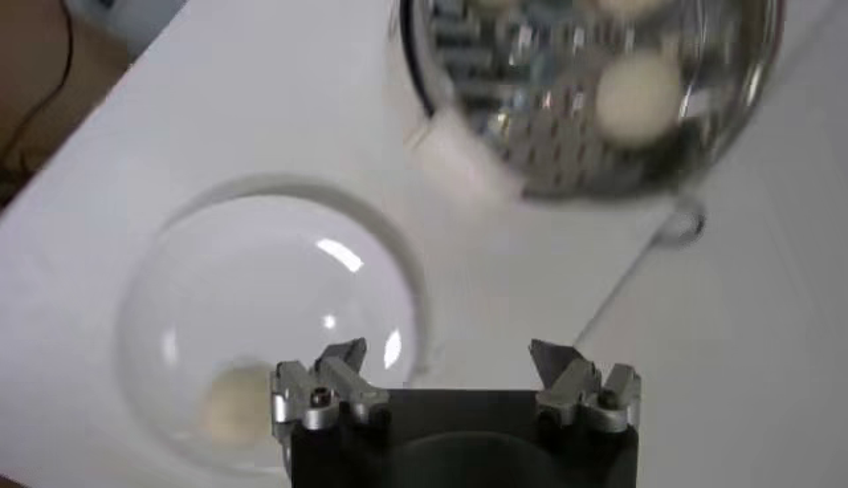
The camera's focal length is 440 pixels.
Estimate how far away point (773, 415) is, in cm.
68.3
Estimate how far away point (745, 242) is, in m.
0.63
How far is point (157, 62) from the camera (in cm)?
43.3
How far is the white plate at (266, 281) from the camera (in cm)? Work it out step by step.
True size ≈ 32.1 cm
Opposite edges: (137, 414), (376, 240)
Size in pixels = √((376 - 137)² + (414 - 240)²) = 296 px
Depth = focal length · true size / size in pixels = 440 · 32.1 / 296 = 47.7 cm
